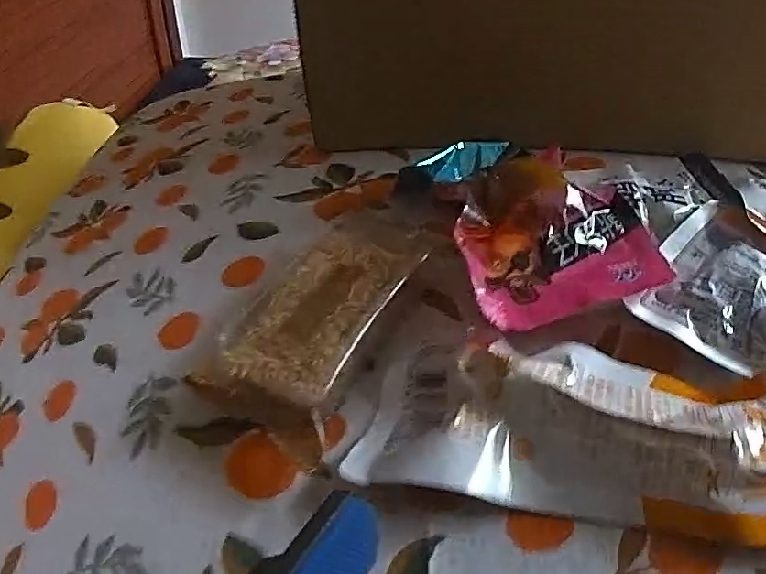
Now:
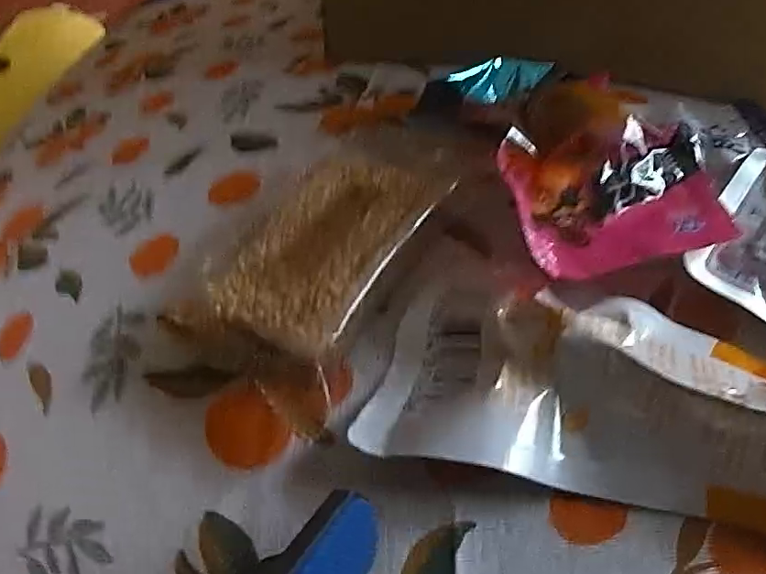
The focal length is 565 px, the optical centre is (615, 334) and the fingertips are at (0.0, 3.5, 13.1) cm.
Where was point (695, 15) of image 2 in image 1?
[638, 80]
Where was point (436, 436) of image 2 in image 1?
[410, 466]
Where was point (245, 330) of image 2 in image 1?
[255, 388]
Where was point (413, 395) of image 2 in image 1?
[393, 435]
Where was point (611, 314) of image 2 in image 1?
[555, 358]
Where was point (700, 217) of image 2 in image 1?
[639, 266]
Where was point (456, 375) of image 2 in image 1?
[428, 417]
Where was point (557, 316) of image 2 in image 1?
[503, 363]
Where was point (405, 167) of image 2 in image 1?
[384, 244]
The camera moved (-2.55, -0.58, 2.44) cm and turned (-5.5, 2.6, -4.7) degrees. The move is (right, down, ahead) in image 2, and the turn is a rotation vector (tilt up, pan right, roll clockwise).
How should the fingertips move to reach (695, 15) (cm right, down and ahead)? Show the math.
In image 1: (638, 80)
Lens distortion: too large to triangulate
Depth ≈ 22.6 cm
Right of the camera ≈ 3.7 cm
Down from the camera ≈ -14.6 cm
From the fingertips = (right, down, depth) − fingertips = (3.7, -14.6, 22.6) − (0.0, 3.5, 13.1) = (3.7, -18.1, 9.5) cm
Between the fingers? no
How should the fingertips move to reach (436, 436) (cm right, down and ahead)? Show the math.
In image 1: (410, 466)
Lens distortion: too large to triangulate
Depth ≈ 11.9 cm
Right of the camera = (x − centre x) × depth ÷ focal length = (436 − 615) × 11.9 ÷ 565 = -3.8 cm
Down from the camera = (y − centre y) × depth ÷ focal length = (436 − 334) × 11.9 ÷ 565 = 2.1 cm
From the fingertips = (right, down, depth) − fingertips = (-3.8, 2.1, 11.9) − (0.0, 3.5, 13.1) = (-3.8, -1.4, -1.2) cm
Between the fingers? maybe
